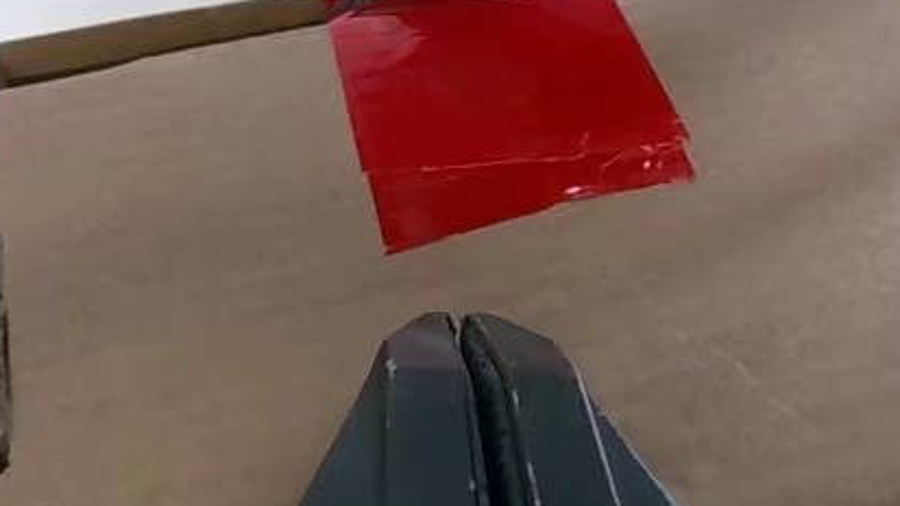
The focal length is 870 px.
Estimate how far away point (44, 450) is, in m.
0.10
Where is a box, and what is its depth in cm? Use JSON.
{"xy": [835, 332], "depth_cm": 10.2}
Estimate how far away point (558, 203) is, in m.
0.12
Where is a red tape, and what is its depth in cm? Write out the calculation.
Position in the image: (506, 92)
Opposite edges: (354, 129), (646, 56)
Span in the image = √((646 − 354)² + (129 − 56)²) = 301 px
Physical span ≈ 4.5 cm
Distance = focal length × physical span ÷ span in the image = 870 × 4.5 ÷ 301 = 13.0 cm
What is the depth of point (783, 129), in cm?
11.9
